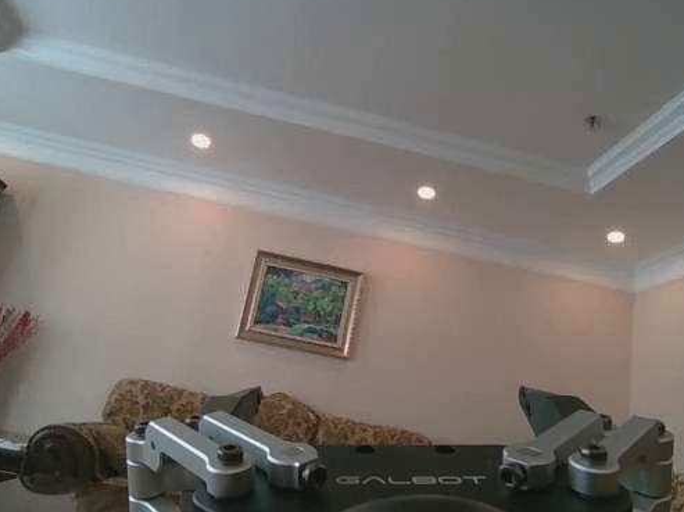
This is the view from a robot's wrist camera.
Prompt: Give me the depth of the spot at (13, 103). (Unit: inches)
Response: Around 139.5 inches.

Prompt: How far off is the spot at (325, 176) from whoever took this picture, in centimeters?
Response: Around 369.5 centimeters.

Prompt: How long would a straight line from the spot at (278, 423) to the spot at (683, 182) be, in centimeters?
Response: Around 270.1 centimeters.

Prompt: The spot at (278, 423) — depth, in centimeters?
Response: Around 323.9 centimeters.

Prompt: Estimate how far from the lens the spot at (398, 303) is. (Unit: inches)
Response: Around 152.4 inches.

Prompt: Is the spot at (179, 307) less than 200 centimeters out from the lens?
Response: No.

